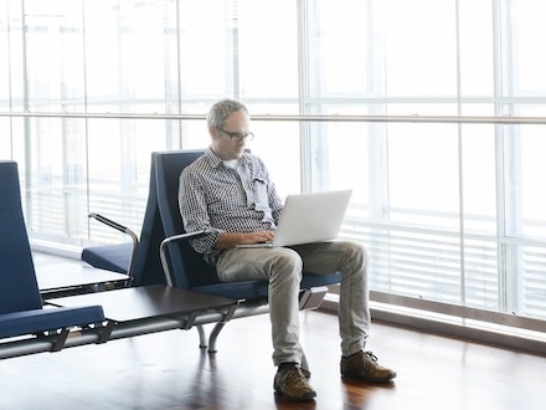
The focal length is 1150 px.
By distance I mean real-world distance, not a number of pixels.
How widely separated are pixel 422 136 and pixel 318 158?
0.88 metres

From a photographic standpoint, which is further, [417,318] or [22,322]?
[417,318]

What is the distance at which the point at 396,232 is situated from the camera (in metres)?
6.42

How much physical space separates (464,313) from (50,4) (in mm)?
4341

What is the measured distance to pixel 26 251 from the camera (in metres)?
4.77

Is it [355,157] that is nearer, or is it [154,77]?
[355,157]

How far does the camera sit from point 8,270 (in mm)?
4703

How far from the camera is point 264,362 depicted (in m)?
5.52

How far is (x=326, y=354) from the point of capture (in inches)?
224

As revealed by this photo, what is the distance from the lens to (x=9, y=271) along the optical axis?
4.70m

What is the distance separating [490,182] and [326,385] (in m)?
1.54

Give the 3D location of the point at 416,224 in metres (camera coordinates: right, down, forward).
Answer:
(0.79, 0.10, 6.33)

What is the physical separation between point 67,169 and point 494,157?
4072 millimetres

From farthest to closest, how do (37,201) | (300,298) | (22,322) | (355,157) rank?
(37,201), (355,157), (300,298), (22,322)

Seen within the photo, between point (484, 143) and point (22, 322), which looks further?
point (484, 143)

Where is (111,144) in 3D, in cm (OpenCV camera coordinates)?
(-118, -45, 844)

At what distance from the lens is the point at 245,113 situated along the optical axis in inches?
212

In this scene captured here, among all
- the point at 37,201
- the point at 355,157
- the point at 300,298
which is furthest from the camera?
the point at 37,201

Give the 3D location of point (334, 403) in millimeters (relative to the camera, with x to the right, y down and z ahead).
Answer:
(256, 810, 4806)

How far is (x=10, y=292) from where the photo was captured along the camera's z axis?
15.3 feet

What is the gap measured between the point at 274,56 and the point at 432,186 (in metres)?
1.41

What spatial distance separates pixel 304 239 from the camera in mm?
5249

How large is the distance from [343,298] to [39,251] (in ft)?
15.2
